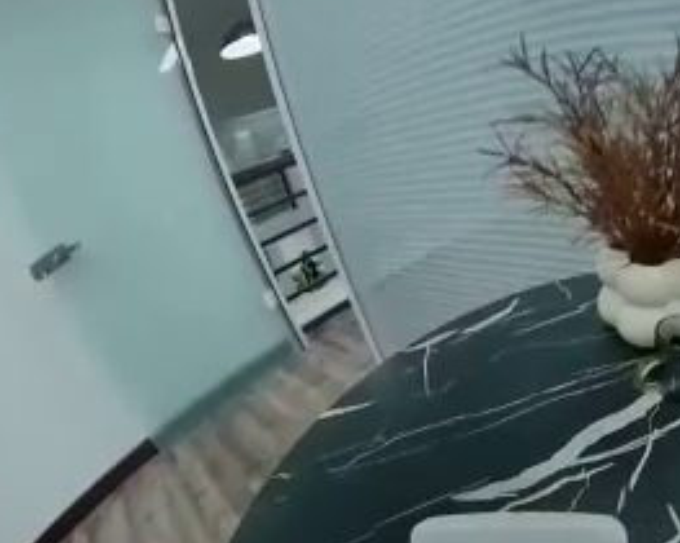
### which is deeper the spot at (458, 321) or the spot at (510, 386)
Format: JSON
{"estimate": "spot at (458, 321)"}

### Which sits closer to the camera, the spot at (595, 210) or the spot at (223, 389), in this frame? Format: JSON
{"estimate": "spot at (595, 210)"}

### Estimate the real-world distance between the spot at (285, 358) and the spot at (458, 321). (Unit: feet) A rough figure will do. Format: JSON
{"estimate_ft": 6}

### How far from the camera would you say the spot at (221, 102) is? (Unit: feet) A rough figure will do. Format: JSON
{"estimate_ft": 7}

### Roughly how far is the spot at (595, 210) from the spot at (270, 159) in the actual scene? (Unit: feet) A rough figure will do. Format: JSON
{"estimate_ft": 7}

### Estimate the distance from the camera to the spot at (285, 358). (Unit: feet) A rough figure will do. Format: JSON
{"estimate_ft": 7}

### Would you say the spot at (270, 159) sits under 10 ft away from the camera? Format: JSON
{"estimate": true}

